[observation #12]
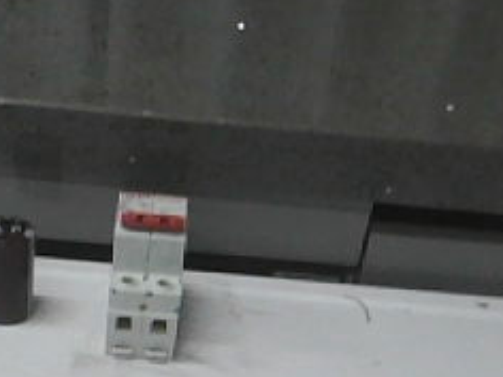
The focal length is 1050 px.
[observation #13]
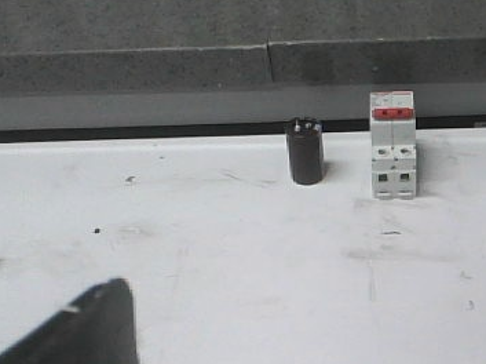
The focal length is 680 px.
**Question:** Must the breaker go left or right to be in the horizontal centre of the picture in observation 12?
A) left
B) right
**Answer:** B) right

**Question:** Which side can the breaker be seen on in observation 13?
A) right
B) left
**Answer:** A) right

